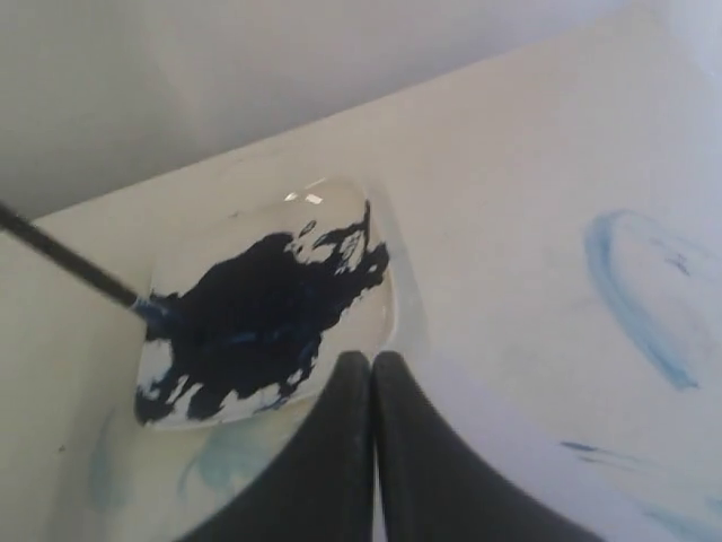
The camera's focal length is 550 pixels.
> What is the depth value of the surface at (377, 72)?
About 645 millimeters from the camera.
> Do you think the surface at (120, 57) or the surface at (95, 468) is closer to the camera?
Going with the surface at (95, 468).
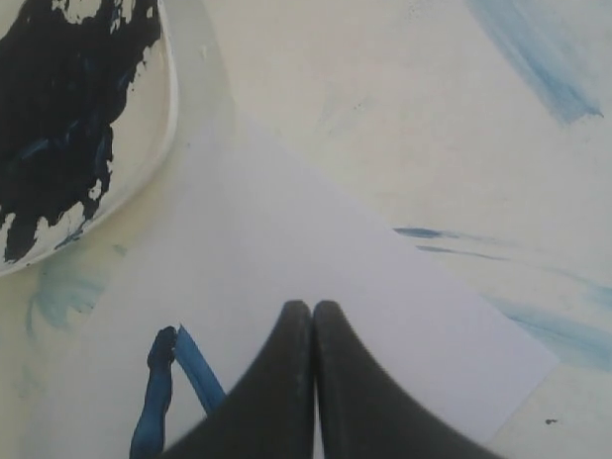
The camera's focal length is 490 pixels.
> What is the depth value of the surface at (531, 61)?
About 188 millimeters from the camera.
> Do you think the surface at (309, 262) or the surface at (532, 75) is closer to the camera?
Going with the surface at (532, 75).
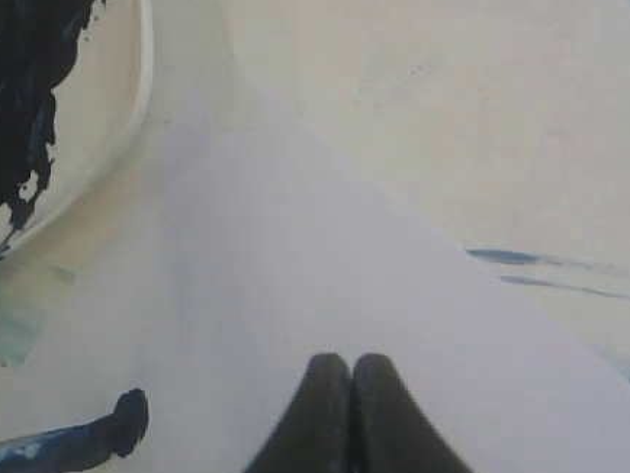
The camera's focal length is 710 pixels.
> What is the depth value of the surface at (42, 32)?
About 298 millimeters from the camera.
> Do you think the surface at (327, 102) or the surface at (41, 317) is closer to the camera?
Going with the surface at (327, 102).
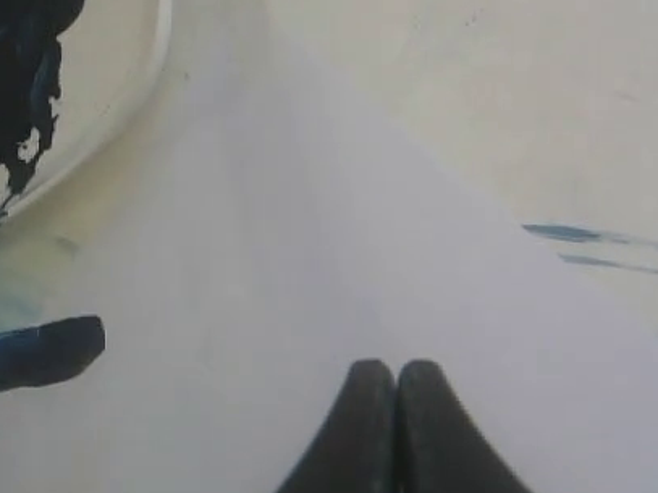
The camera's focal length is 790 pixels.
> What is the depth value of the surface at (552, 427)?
About 200 millimeters from the camera.
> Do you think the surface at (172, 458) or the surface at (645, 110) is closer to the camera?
Going with the surface at (645, 110).
